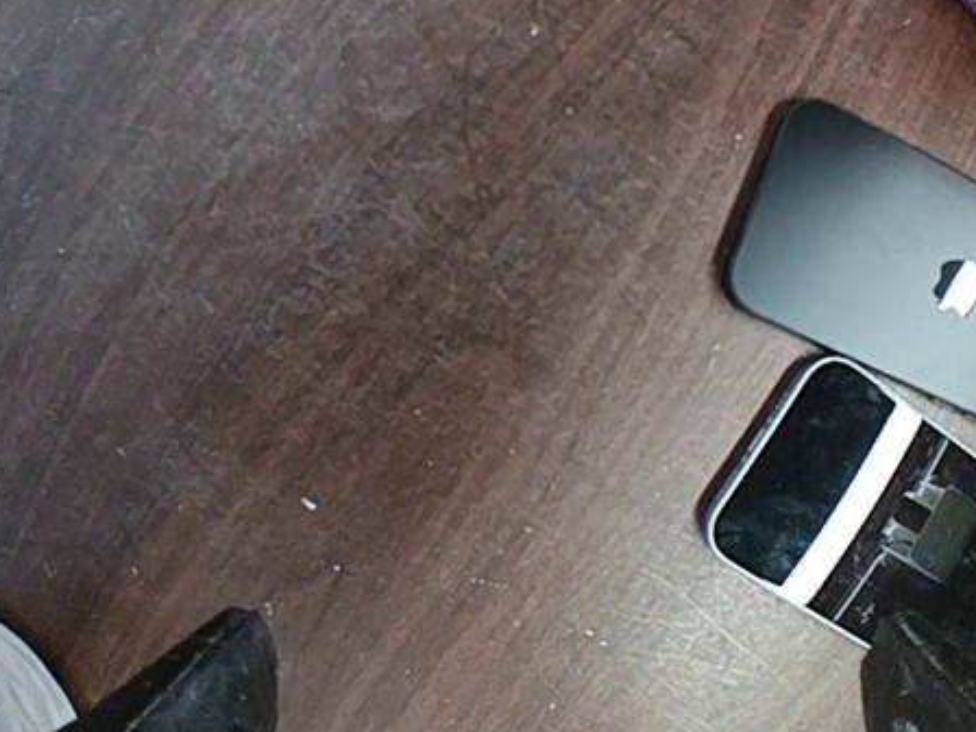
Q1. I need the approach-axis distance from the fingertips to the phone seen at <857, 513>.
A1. Roughly 9.8 cm.

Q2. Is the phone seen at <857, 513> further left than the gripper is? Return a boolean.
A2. false

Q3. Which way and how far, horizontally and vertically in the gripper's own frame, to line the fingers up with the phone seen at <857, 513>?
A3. 8.8 cm right; 6.2 cm down.

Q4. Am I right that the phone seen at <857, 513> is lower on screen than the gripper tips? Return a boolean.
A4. False.

